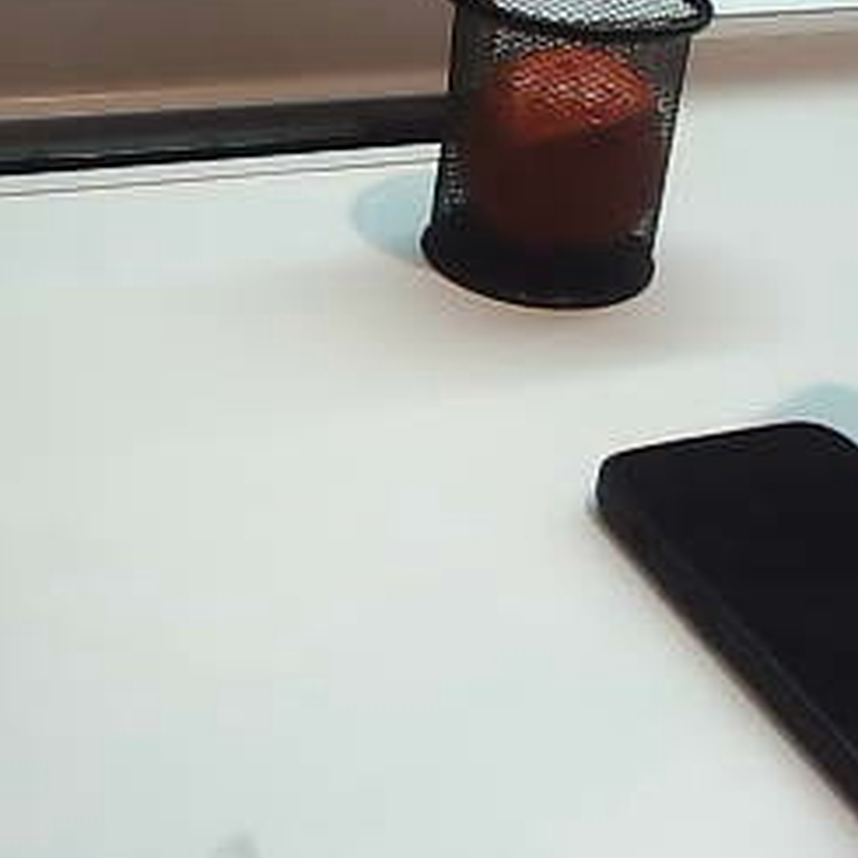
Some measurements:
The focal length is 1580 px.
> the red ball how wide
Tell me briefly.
In reality, the red ball is 0.067 m wide.
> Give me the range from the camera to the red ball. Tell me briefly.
Measured from the camera, the red ball is 0.516 m away.
